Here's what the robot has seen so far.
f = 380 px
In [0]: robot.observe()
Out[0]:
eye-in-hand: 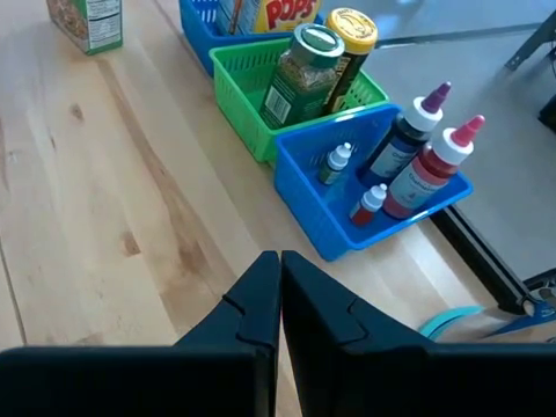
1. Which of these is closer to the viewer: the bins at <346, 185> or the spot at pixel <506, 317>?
the spot at pixel <506, 317>
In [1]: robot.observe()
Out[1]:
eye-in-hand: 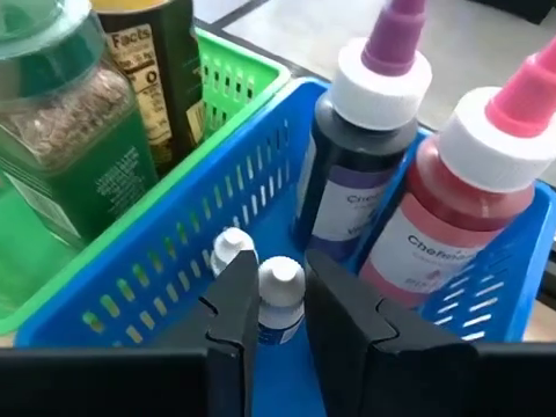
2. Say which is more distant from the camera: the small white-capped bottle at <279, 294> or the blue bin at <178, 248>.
the blue bin
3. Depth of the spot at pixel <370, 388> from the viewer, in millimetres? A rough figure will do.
62 millimeters
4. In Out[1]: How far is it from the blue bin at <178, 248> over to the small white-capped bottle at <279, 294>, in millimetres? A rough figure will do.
53 millimeters
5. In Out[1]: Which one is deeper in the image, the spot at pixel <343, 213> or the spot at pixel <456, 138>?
the spot at pixel <343, 213>
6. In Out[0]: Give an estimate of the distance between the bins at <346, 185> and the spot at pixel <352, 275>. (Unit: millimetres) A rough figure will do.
95 millimeters
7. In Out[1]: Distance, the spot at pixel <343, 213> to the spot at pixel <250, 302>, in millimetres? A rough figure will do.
76 millimeters
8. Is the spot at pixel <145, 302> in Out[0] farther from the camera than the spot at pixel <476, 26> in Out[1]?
no
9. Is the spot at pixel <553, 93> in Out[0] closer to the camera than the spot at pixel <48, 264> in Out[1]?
no
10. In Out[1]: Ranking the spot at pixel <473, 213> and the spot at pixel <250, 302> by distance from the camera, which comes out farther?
the spot at pixel <473, 213>
